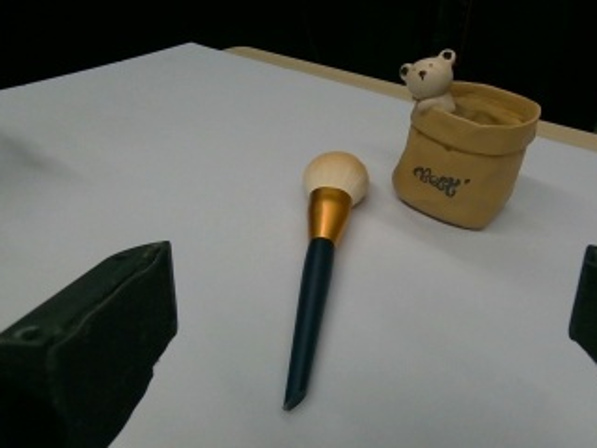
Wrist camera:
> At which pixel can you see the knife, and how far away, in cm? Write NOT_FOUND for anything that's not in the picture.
NOT_FOUND
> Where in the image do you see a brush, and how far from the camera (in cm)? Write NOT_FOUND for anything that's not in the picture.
(323, 271), 22.3 cm
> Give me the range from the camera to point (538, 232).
~25.7 cm
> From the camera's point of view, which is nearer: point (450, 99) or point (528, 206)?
Point (450, 99)
